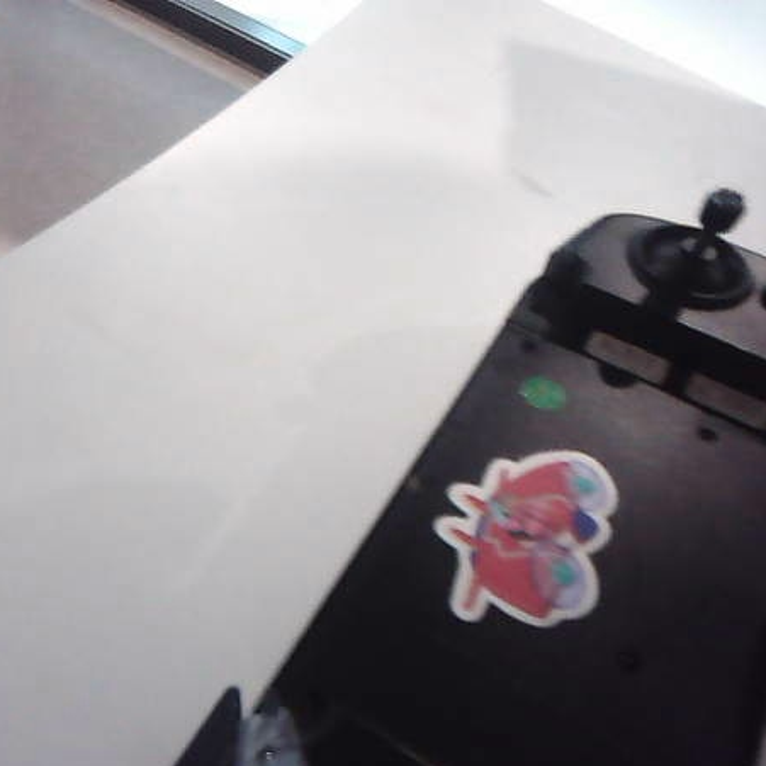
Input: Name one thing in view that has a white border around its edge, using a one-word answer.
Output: Sticker
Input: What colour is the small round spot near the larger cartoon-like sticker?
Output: The small round spot is green.
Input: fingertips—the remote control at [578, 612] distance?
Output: approx. 84 mm
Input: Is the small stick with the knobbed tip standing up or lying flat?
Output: Standing up
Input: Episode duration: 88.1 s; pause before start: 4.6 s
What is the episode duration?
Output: The episode duration is 88.1 s.
